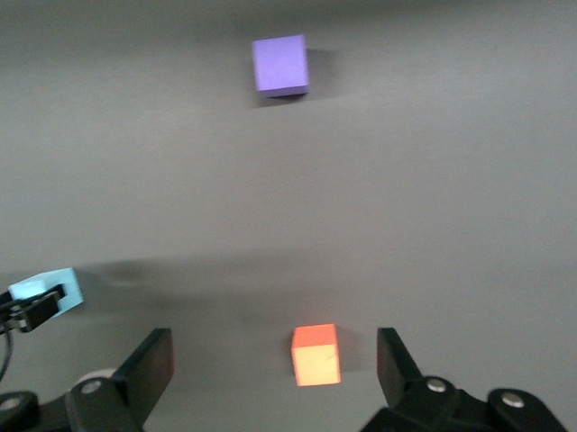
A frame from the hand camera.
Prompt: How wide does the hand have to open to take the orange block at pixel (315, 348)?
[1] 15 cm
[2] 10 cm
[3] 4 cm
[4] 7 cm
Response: 4

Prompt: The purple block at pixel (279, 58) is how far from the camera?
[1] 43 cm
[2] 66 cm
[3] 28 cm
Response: 1

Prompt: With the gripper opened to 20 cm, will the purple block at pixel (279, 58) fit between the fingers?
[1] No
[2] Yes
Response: 2

